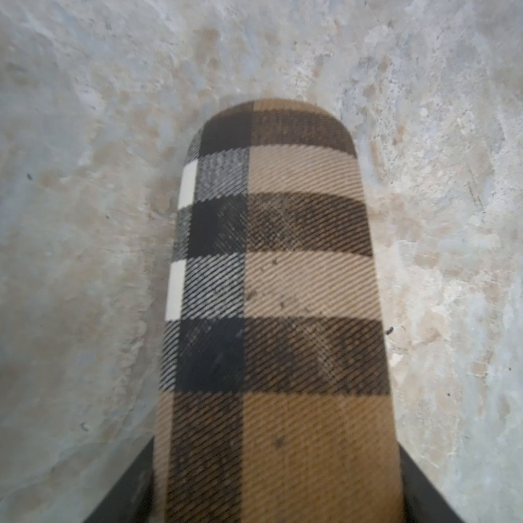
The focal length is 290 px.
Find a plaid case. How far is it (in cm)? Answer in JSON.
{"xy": [276, 438], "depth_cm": 6.8}
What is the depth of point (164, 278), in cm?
11.2
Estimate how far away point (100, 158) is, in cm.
10.8
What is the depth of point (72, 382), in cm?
10.1
